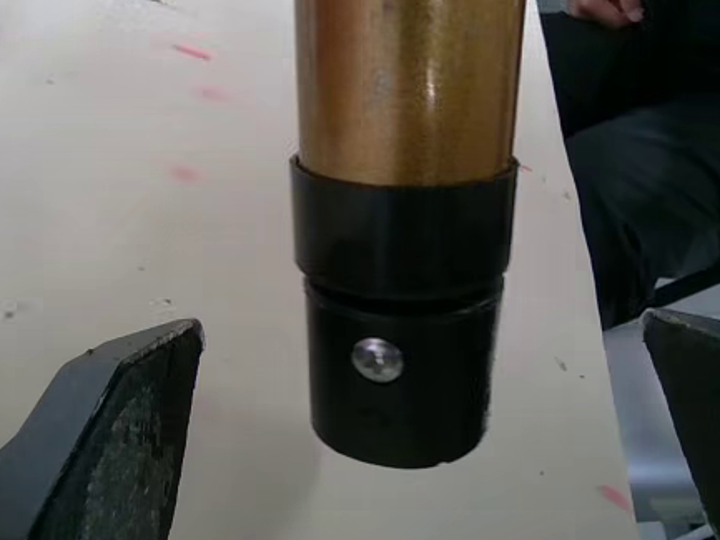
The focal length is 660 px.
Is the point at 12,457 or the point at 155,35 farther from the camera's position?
the point at 155,35

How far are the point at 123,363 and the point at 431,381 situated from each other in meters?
0.04

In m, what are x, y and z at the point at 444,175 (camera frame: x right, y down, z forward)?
(0.010, -0.011, 0.078)

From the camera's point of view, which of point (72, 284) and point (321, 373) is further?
point (72, 284)

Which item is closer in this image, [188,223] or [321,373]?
[321,373]

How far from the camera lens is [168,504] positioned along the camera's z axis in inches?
3.36

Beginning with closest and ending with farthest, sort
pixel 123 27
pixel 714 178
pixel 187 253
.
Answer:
pixel 187 253 → pixel 123 27 → pixel 714 178

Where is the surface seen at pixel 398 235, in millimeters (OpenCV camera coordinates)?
(5, -4, 78)

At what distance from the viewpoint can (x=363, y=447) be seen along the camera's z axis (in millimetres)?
92

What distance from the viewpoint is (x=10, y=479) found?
60mm

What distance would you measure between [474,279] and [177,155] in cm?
10.1

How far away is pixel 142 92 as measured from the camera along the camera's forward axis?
17.0 centimetres

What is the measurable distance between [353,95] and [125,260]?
0.07 metres

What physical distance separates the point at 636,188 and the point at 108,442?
0.57 metres

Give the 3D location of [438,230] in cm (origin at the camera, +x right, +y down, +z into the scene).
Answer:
(0.9, -0.5, 7.9)

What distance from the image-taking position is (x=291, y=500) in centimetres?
10.9

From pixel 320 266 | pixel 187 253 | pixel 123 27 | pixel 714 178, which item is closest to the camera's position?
pixel 320 266

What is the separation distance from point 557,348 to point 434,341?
8.8cm

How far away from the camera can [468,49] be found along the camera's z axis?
76mm

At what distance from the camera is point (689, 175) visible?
1.852 ft

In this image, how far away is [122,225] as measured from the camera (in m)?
0.14

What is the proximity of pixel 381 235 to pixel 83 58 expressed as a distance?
128mm

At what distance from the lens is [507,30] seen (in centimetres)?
7.9
